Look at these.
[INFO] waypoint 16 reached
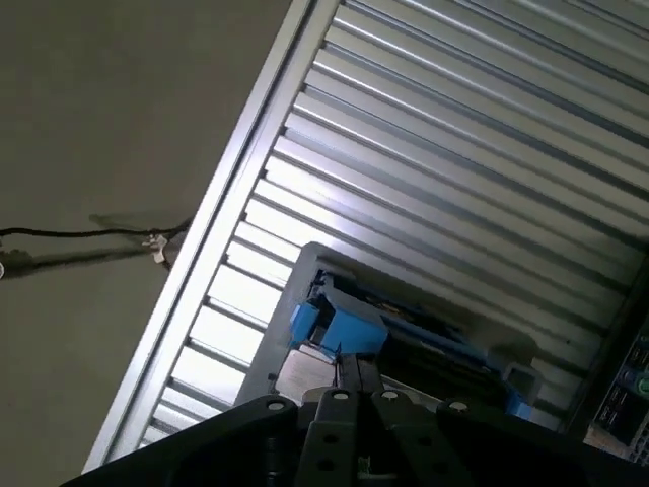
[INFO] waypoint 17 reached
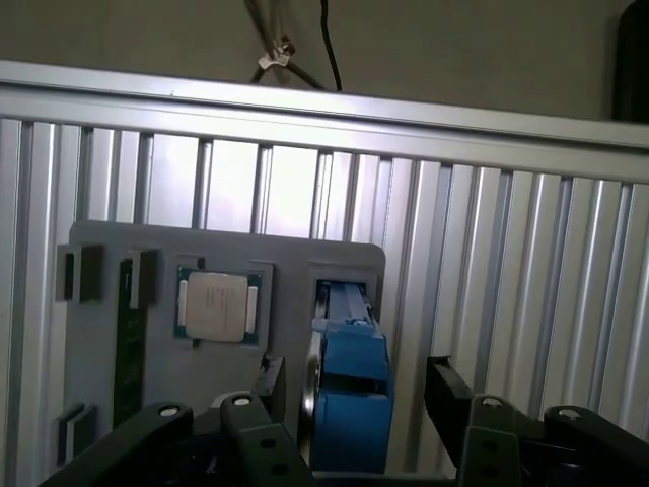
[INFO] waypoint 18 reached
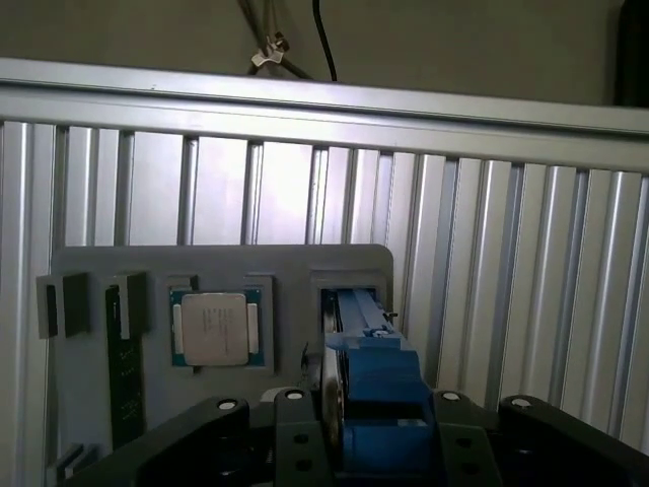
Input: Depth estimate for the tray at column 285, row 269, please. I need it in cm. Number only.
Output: 23.7
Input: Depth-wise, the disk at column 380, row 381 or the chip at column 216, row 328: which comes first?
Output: disk
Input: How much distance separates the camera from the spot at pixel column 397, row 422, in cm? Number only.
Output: 10.7
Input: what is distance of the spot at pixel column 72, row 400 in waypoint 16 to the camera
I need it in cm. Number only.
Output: 117.5
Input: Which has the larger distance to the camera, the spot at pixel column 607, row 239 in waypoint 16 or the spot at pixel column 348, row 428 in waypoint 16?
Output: spot at pixel column 607, row 239 in waypoint 16
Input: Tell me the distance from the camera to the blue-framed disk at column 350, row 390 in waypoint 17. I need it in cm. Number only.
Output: 11.8
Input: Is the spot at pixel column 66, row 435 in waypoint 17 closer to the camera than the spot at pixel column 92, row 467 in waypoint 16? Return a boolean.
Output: true
